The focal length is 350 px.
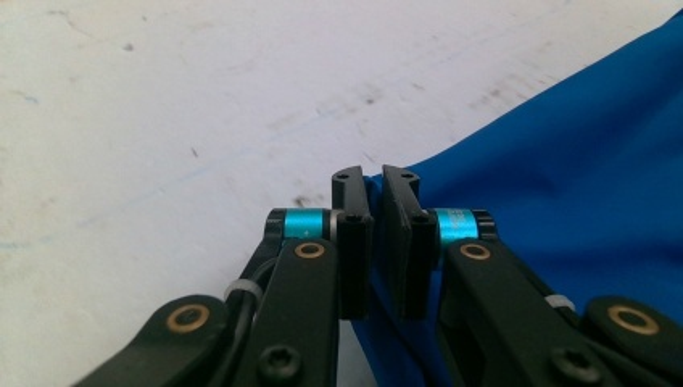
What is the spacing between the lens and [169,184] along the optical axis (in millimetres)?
153

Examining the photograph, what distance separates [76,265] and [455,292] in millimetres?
136

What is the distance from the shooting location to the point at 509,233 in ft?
0.462

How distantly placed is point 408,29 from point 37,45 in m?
0.228

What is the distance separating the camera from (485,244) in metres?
0.077

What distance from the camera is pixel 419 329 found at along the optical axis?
3.66 inches

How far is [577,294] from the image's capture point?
0.123 m

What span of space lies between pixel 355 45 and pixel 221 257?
6.19 inches

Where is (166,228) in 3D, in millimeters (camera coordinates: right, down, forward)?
(-71, 14, 141)

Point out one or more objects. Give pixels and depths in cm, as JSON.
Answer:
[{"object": "fabric", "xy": [376, 194], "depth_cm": 12.0}]

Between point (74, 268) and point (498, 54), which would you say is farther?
point (498, 54)

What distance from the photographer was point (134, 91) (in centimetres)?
18.7

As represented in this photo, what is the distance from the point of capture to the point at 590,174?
0.521 feet

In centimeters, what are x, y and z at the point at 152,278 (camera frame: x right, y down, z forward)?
(-7.0, 3.1, 12.8)

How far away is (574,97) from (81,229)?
0.222m

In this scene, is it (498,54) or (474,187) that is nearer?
(474,187)

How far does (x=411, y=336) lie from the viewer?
94mm
